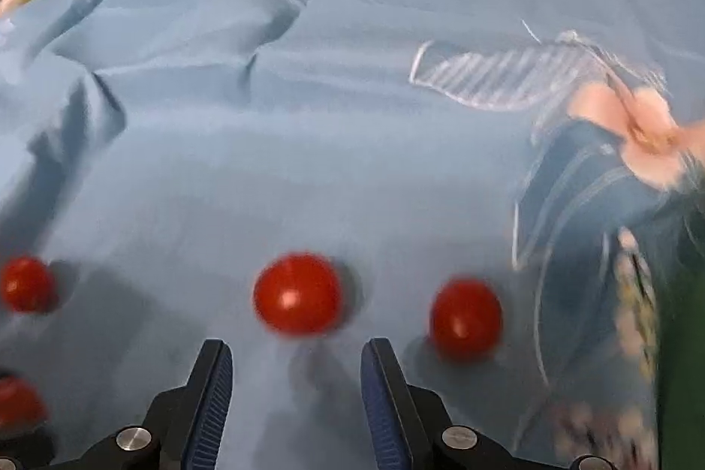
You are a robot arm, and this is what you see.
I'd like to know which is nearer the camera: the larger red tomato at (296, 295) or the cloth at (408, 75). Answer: The larger red tomato.
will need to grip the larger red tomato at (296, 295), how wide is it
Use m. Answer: 0.031 m.
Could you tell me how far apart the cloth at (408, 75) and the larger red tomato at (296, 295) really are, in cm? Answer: 12.3 cm.
